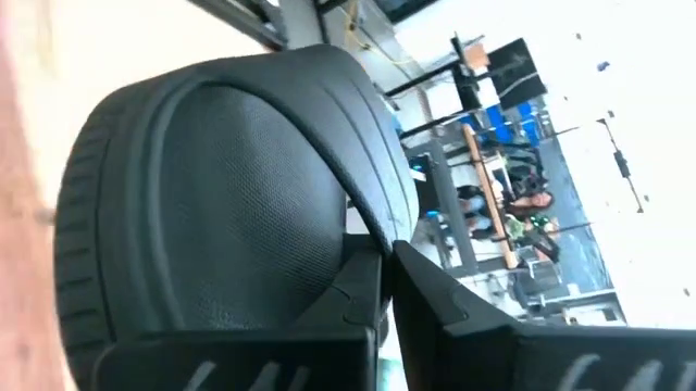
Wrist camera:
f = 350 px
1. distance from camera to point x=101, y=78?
31.3 cm
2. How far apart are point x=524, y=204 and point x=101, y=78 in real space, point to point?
343.5 cm
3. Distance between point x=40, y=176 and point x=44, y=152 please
1.9 cm
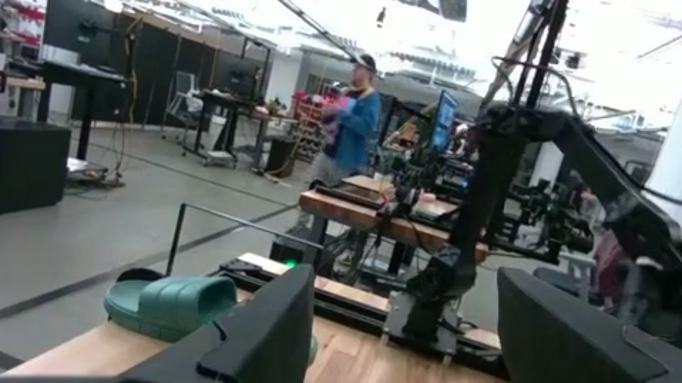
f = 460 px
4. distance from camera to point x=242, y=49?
547.5 cm
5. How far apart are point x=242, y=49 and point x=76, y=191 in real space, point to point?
251.1 cm
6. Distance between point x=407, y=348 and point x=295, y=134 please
482.5 cm
